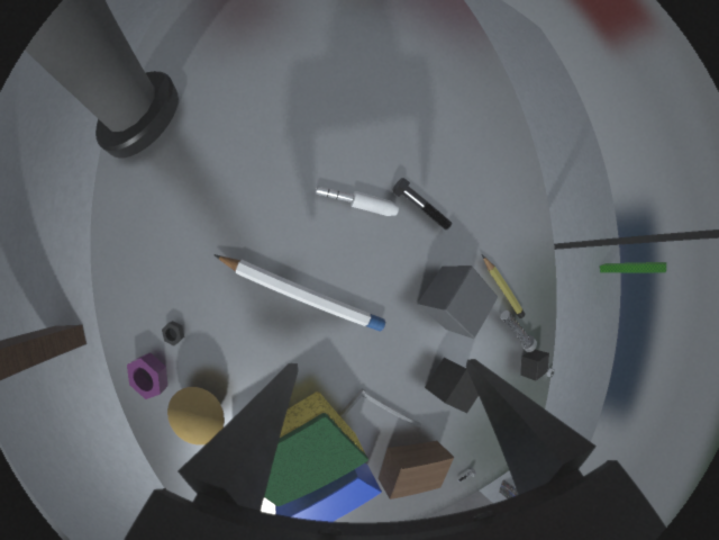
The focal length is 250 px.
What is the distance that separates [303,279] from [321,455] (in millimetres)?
135

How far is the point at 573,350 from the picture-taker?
1.822 metres

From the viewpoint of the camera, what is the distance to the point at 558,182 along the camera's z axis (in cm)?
173.8

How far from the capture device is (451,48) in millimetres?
239

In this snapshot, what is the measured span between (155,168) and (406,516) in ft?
1.589

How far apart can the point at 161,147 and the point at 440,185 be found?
26.1cm

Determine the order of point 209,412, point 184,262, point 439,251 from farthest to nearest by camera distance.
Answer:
point 439,251, point 184,262, point 209,412

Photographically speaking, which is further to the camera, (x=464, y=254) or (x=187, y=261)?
(x=464, y=254)

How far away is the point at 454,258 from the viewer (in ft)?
0.738

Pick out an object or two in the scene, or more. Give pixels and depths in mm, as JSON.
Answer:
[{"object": "ball", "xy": [196, 415], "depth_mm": 122}, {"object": "plug", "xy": [362, 201], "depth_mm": 187}, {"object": "cube", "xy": [458, 299], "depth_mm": 176}, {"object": "bolt", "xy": [420, 203], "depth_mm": 202}, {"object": "pencil", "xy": [302, 294], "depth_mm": 175}, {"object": "sponge", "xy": [311, 451], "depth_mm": 144}]

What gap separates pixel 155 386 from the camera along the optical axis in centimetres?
13.3

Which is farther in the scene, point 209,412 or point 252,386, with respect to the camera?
point 252,386

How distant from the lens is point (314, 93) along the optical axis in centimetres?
18.7

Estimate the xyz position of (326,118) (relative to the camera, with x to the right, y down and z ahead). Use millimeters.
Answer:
(-29, -133, 191)

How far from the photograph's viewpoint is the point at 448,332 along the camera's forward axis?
0.223 metres

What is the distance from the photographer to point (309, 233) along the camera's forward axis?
0.187 metres

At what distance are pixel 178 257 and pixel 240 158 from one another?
0.092 meters

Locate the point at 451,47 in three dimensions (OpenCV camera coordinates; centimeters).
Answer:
(13.1, -31.8, 24.0)
